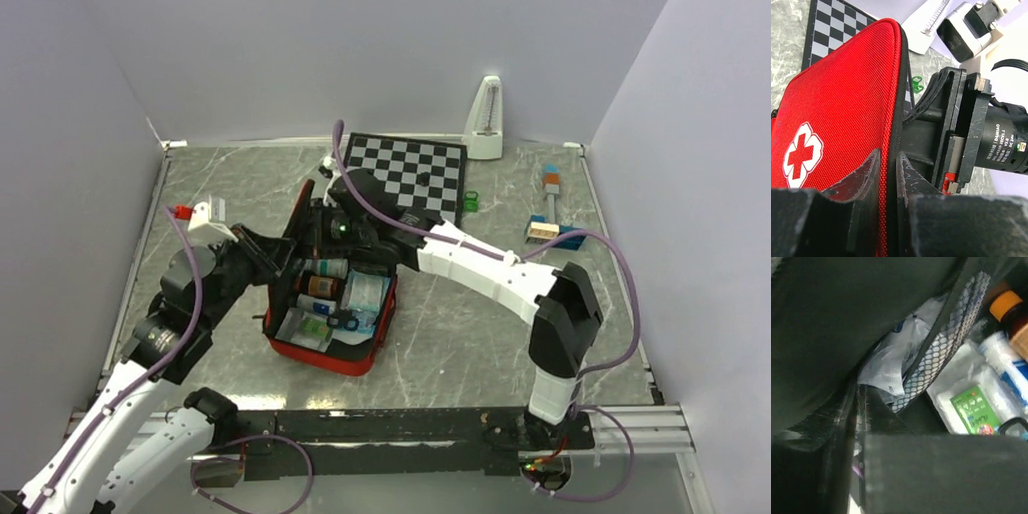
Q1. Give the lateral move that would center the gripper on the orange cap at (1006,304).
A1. right: 5.3 inches

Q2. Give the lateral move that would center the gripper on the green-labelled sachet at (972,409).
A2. right: 4.4 inches

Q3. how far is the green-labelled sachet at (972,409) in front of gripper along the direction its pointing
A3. 2.5 inches

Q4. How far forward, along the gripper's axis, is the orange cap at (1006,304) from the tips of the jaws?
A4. 5.1 inches

